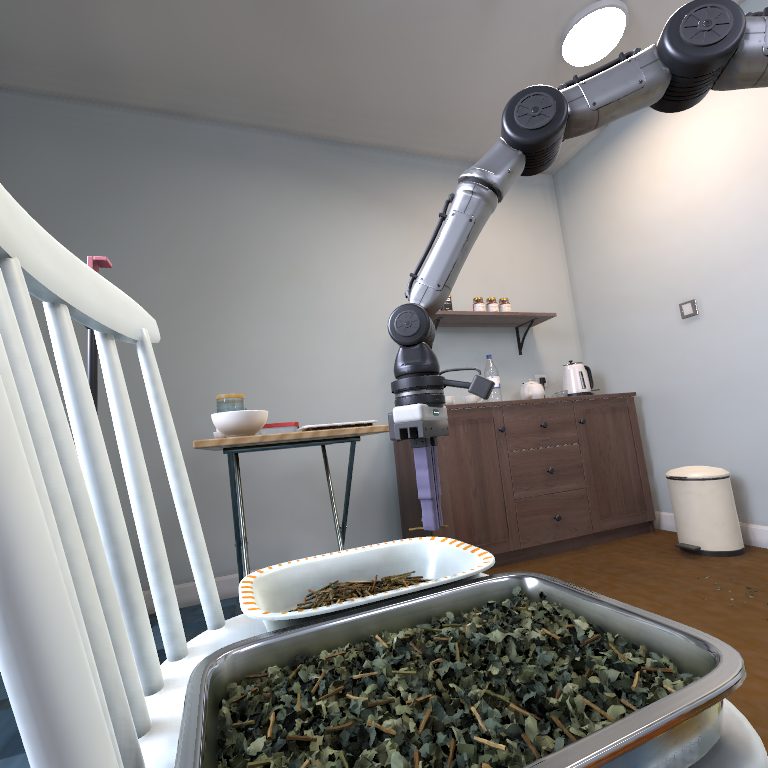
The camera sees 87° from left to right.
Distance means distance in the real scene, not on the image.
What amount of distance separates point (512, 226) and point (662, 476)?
6.064ft

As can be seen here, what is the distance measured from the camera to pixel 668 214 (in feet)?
7.329

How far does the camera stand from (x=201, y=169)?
218.7cm

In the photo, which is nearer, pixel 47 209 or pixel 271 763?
pixel 271 763

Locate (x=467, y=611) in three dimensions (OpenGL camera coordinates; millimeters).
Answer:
(82, -222, -395)

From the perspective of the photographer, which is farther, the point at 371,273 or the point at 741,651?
the point at 371,273

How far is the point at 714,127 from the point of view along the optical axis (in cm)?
200.4

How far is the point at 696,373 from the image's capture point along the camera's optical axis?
6.996 ft

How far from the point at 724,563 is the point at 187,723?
7.372 feet

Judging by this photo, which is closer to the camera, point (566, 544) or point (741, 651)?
point (741, 651)

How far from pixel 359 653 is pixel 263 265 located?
217.3 cm

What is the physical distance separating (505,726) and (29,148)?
2.789 metres

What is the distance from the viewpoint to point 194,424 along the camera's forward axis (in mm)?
1972

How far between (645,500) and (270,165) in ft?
9.376

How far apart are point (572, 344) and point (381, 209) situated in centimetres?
159.1

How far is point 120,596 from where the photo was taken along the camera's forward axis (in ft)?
1.146

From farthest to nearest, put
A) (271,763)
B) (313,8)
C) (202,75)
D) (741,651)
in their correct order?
(202,75) → (313,8) → (741,651) → (271,763)

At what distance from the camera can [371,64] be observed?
2003 millimetres

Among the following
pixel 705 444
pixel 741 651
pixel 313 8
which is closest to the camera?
pixel 741 651

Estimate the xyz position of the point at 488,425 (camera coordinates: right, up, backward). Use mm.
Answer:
(527, -209, -2040)

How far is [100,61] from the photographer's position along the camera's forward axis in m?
1.861

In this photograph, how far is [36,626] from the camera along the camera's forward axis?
138 millimetres

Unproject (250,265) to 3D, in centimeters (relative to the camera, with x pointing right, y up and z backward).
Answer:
(-72.2, 64.1, -218.8)
